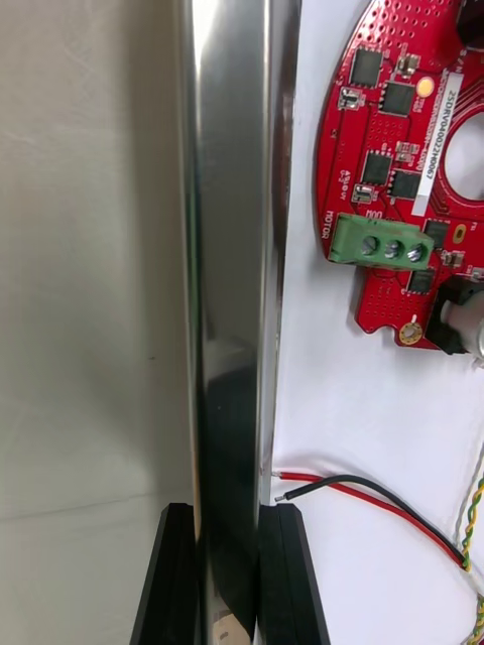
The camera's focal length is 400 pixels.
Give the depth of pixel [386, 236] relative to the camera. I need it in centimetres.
Approximately 11.9 centimetres.
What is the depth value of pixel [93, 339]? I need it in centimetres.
Approximately 12.0 centimetres.
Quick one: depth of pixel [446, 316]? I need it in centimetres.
Approximately 13.1 centimetres.
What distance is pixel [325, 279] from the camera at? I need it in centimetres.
Approximately 12.9 centimetres.
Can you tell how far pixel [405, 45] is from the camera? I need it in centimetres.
Approximately 10.9 centimetres.
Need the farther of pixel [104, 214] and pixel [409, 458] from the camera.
Pixel [409, 458].
